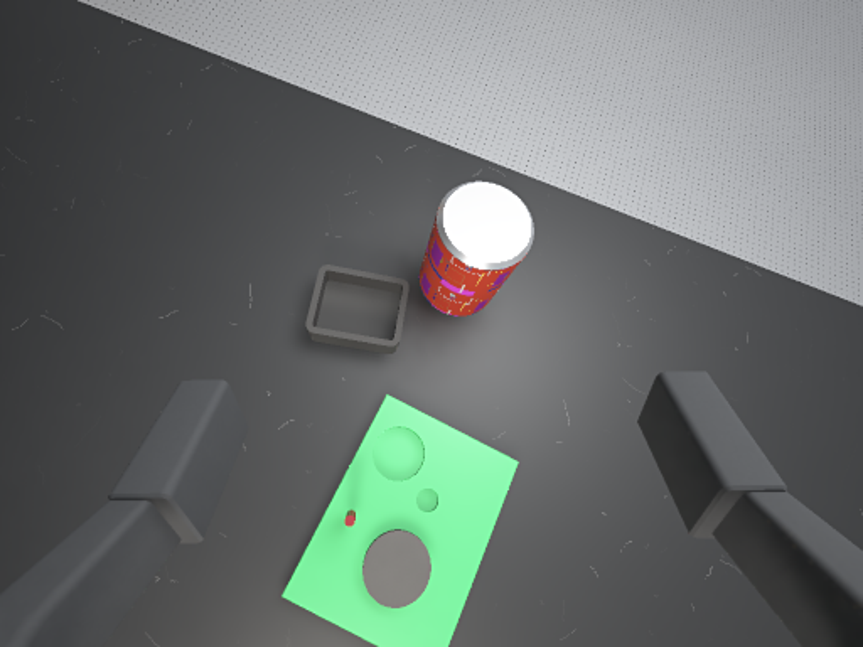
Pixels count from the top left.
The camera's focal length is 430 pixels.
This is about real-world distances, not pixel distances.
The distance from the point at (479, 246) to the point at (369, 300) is 12.9 cm.
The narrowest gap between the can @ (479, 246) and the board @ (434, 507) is 9.1 cm.
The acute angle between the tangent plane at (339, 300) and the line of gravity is 90 deg.
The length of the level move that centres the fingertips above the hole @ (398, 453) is 1.4 cm.
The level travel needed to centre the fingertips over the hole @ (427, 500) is 5.4 cm.
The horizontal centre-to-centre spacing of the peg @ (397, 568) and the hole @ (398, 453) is 8.2 cm.
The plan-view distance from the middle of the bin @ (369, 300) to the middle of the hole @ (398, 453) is 12.6 cm.
